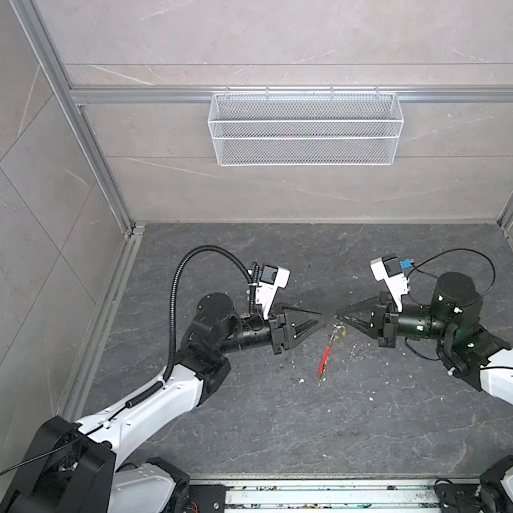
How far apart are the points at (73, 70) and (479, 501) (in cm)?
123.7
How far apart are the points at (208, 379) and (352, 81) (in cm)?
72.7
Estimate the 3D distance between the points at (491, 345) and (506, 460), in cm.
24.3
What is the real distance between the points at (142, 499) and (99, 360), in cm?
46.7
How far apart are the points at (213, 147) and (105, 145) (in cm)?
35.6
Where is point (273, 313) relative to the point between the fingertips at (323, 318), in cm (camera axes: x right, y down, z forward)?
-8.7, -1.4, -4.6
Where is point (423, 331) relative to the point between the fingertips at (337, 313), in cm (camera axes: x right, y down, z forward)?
14.3, 2.5, -3.0
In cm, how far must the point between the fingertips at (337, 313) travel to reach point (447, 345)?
18.8
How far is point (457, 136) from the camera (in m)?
1.041
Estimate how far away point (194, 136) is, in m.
1.023
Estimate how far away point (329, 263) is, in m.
1.133
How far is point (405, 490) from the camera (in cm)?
77.7
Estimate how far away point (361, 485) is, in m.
0.785
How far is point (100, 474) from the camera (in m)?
0.411
